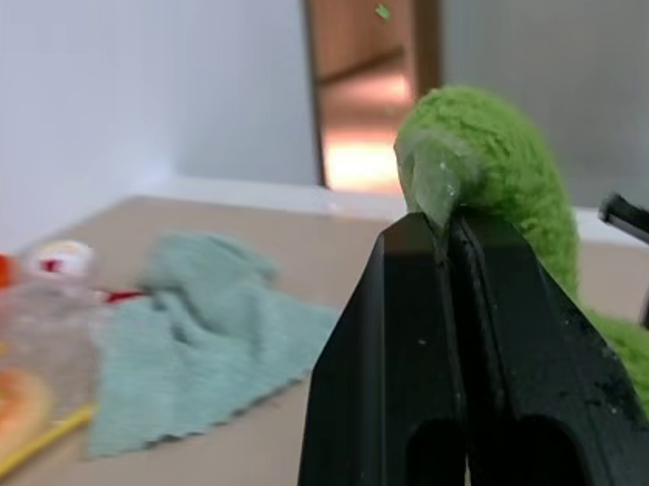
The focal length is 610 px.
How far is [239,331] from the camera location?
48.8cm

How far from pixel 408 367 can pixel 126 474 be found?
0.374 metres

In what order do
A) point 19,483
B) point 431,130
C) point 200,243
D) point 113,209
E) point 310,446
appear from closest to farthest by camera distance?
point 310,446
point 431,130
point 19,483
point 200,243
point 113,209

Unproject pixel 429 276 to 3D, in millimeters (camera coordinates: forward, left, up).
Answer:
(71, -12, -4)

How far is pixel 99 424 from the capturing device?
414mm

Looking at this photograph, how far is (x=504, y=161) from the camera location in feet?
0.290

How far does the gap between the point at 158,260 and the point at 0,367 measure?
0.131 metres

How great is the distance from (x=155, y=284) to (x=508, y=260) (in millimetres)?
448

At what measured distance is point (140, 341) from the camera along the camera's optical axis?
477 mm

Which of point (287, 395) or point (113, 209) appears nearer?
point (287, 395)

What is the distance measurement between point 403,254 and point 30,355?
0.395 metres

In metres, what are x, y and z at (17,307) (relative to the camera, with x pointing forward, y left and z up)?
(0.436, 0.207, -0.043)

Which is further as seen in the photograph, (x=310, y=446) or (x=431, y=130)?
(x=431, y=130)

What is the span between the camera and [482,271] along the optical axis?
7.1 cm

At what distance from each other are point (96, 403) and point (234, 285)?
134 mm

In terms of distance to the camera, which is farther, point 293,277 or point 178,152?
point 178,152

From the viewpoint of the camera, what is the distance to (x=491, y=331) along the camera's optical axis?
6.4 cm

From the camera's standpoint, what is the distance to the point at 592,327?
0.210 feet

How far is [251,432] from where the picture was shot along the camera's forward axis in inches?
16.05

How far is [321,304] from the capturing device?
528mm

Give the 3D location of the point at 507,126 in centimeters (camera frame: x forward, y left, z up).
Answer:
(9.2, -2.9, 1.8)

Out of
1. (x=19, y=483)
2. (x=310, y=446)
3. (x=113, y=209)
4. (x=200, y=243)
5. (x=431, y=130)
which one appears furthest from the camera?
(x=113, y=209)

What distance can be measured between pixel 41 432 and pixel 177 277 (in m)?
0.136
